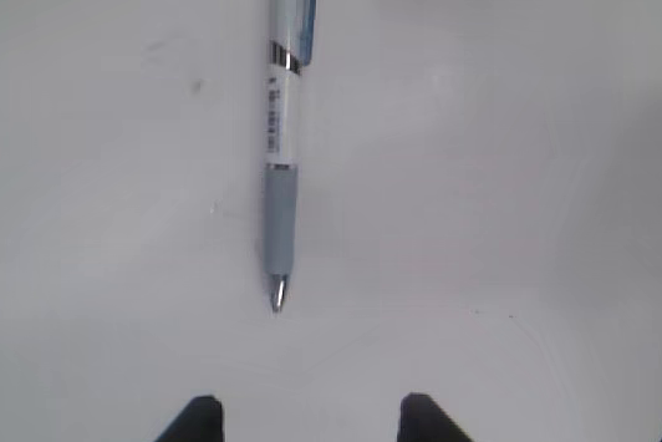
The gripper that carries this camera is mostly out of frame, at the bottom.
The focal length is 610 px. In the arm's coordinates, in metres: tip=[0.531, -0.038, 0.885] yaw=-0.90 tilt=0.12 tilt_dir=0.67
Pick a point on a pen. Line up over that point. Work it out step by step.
Pen: pixel (298, 46)
Where the gripper would land: (308, 284)
Gap right in the image ≈ -0.004 m
Gap up in the image ≈ 0.086 m
Image right, in the arm's axes = (cos(yaw), sin(yaw)) = (cos(-0.90), sin(-0.90)) = (0.622, -0.783)
Image up, in the arm's axes = (-sin(yaw), cos(yaw)) = (0.783, 0.622)
Move = gap right · image right + gap up · image up = -0.004 · (0.622, -0.783) + 0.086 · (0.783, 0.622) = (0.065, 0.057) m
Goal = tip + move = (0.531, -0.038) + (0.065, 0.057) = (0.596, 0.019) m
Distance to move = √(0.065² + 0.057²) = 0.086 m
Lined up before the move (within 0.02 m)? 0.086 ≥ 0.02, so no
